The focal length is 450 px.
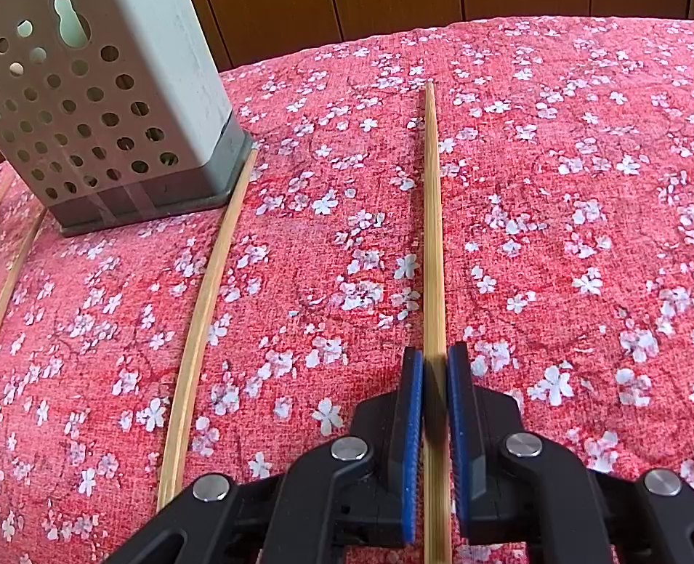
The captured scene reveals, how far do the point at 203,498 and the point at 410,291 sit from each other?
101mm

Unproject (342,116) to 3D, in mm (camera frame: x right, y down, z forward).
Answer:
(-4, -88, 229)

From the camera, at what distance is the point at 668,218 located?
0.456ft

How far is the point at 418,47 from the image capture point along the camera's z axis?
262 mm

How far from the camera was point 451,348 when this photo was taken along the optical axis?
11.6 cm

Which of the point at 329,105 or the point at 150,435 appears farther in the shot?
the point at 329,105

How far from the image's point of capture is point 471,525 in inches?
2.60

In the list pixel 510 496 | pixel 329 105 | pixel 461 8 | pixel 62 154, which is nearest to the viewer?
pixel 510 496

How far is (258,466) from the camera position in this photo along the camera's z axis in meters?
0.128

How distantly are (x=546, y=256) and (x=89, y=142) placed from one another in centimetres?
20.7

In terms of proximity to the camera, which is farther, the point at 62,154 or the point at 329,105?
the point at 329,105

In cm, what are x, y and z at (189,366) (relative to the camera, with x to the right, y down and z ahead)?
(-5.7, 3.0, 15.3)

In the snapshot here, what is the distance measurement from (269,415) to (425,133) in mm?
142

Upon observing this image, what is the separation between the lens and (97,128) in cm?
17.6

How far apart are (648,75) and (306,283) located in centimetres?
22.5

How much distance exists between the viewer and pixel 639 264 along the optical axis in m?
0.131

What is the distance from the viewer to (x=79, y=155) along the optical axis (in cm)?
18.9

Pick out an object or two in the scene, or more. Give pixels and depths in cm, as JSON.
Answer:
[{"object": "grey perforated utensil holder", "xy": [96, 89], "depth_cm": 15.8}]
